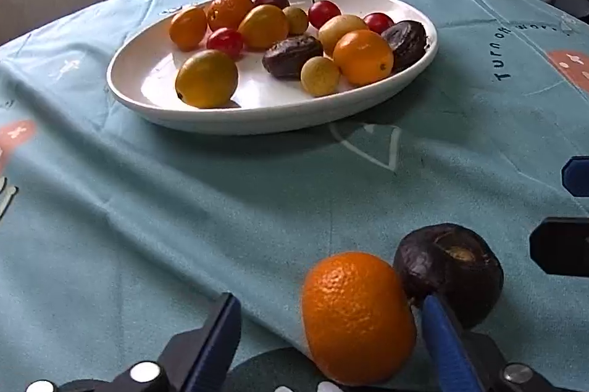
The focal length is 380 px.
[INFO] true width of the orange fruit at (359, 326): 33 mm.
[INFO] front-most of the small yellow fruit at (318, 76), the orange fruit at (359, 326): The orange fruit.
